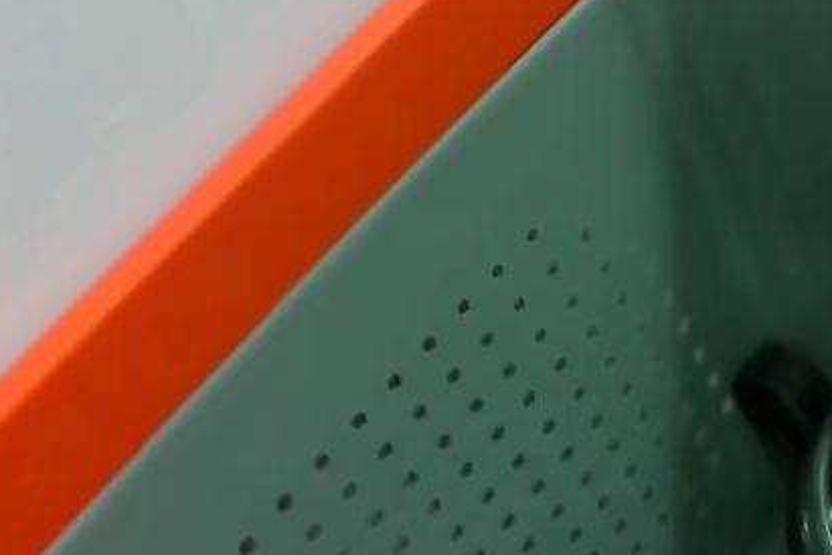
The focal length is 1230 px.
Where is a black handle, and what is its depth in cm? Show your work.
Position in the image: (784, 395)
Opposite edges: (738, 373), (825, 420)
Span in the image = √((825 − 738)² + (420 − 373)²) = 99 px
Actual span ≈ 2.2 cm
Distance = focal length × actual span / span in the image = 1230 × 2.2 / 99 = 27.3 cm
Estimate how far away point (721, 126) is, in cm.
25.8
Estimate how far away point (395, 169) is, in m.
0.216
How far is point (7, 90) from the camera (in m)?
0.187
